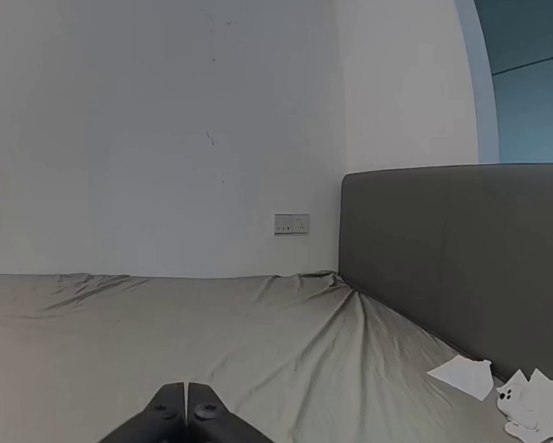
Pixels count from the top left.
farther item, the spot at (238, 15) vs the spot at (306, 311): the spot at (238, 15)
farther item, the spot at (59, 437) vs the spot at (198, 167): the spot at (198, 167)
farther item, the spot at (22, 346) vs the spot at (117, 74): the spot at (117, 74)
